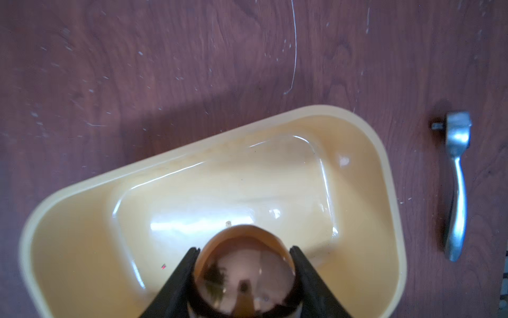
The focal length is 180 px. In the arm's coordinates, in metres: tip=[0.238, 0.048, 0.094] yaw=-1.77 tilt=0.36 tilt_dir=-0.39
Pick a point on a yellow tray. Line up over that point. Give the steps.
Yellow tray: pixel (295, 173)
Going straight down, the gripper lands at: (246, 258)
Gap right in the image ≈ 0.053 m
Gap up in the image ≈ 0.026 m
Image right, in the arm's axes = (cos(yaw), sin(yaw)) = (cos(-1.77), sin(-1.77)) = (-0.198, -0.980)
Image up, in the arm's axes = (-sin(yaw), cos(yaw)) = (0.980, -0.198)
Move = gap right × image right + gap up × image up = 0.053 × (-0.198, -0.980) + 0.026 × (0.980, -0.198) = (0.015, -0.057) m
Target = tip + move = (0.238, 0.048) + (0.015, -0.057) = (0.253, -0.009) m
Length of the move = √(0.015² + (-0.057)²) = 0.059 m
Lined up before the move (within 0.02 m)? 0.059 ≥ 0.02, so no
